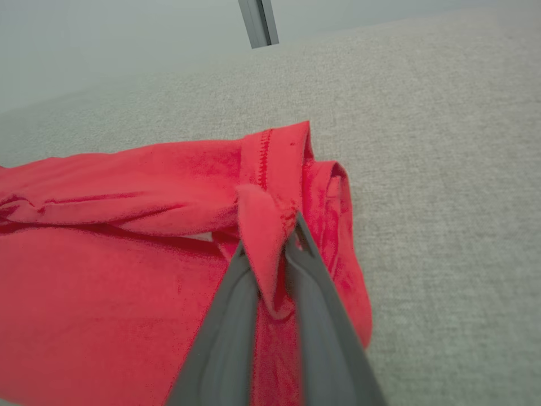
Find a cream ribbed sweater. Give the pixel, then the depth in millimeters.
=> I'd need a view that shows the cream ribbed sweater, and this one doesn't.
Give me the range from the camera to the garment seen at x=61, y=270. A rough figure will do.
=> Approx. 140 mm
